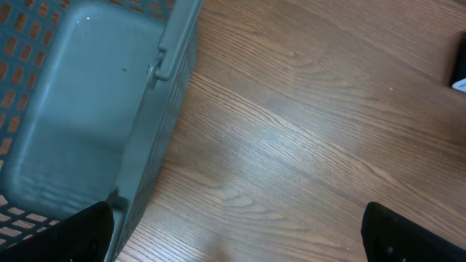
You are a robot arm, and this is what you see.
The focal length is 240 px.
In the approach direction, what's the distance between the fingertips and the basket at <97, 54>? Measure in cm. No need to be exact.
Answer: About 36 centimetres.
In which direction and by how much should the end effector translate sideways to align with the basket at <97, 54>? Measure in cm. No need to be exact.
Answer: Just about 24 centimetres left.
